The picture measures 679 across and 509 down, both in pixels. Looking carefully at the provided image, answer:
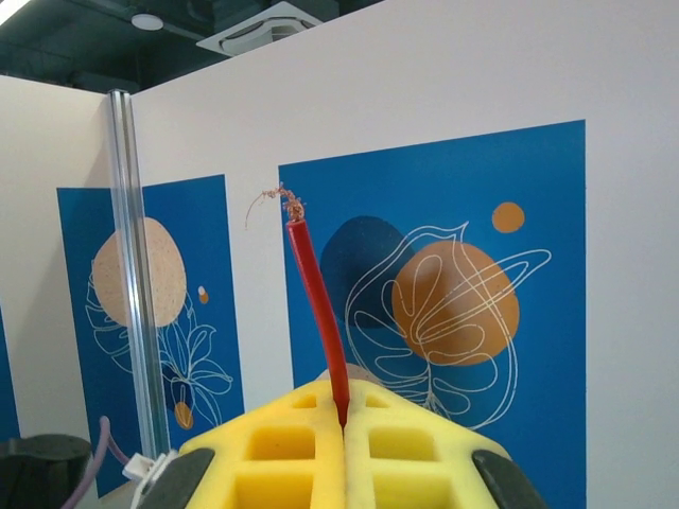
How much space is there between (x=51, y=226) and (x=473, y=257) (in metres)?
0.736

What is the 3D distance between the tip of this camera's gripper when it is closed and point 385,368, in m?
0.510

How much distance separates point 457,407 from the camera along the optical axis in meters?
0.530

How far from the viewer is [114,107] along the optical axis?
32.45 inches

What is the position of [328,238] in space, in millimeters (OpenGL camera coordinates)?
(-13, 24, -615)

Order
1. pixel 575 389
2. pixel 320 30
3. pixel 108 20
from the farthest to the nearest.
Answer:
pixel 108 20
pixel 320 30
pixel 575 389

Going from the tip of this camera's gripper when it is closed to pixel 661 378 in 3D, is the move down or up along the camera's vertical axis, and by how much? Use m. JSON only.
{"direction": "down", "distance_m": 0.088}

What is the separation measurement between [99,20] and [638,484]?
4119 millimetres

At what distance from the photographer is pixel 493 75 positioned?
46.5 centimetres

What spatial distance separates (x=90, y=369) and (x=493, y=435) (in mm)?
742

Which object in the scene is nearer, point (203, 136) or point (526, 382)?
point (526, 382)

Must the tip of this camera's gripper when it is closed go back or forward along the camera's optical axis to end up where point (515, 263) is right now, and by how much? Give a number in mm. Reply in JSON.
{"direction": "forward", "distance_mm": 379}

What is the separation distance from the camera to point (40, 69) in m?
3.668

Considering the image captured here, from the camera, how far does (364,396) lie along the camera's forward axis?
84mm

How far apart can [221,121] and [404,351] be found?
485 mm

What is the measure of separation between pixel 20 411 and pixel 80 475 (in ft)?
1.637

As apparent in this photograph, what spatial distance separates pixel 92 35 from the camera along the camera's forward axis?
134.41 inches

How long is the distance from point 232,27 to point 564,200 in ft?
10.488

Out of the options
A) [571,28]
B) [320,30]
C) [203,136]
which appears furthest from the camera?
[203,136]

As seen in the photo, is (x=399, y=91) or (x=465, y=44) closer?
(x=465, y=44)

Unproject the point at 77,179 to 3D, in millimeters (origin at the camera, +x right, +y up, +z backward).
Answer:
(-498, 144, -794)

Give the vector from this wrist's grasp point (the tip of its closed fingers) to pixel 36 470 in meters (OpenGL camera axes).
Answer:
(-0.243, -0.140, -0.238)

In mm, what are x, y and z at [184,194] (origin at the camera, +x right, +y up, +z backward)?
(-290, 114, -787)

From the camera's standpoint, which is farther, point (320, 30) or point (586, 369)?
point (320, 30)

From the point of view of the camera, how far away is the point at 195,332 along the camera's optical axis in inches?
32.10

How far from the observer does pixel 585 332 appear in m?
0.440

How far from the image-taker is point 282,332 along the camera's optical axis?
686mm
